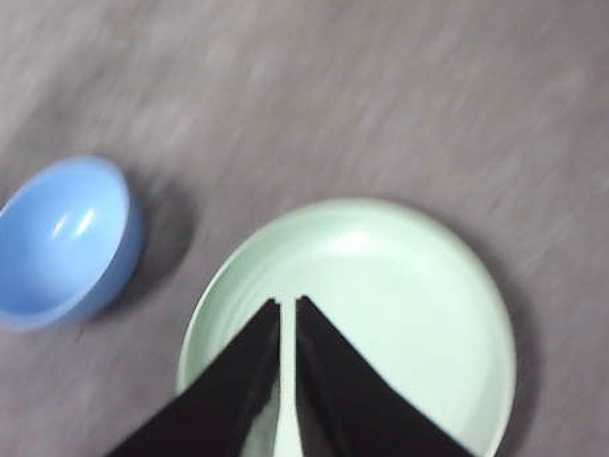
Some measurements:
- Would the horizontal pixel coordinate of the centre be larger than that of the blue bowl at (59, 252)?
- yes
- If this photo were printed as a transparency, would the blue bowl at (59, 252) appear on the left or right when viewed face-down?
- right
